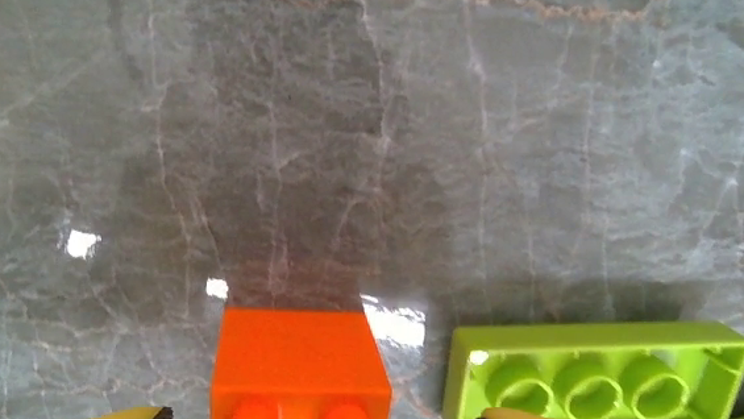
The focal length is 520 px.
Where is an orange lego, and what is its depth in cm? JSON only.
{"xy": [300, 386], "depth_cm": 9.1}
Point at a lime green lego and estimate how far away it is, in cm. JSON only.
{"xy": [648, 384], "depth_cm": 11.4}
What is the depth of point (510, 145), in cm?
10.5
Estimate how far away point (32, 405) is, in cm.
11.8
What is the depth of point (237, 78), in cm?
9.6
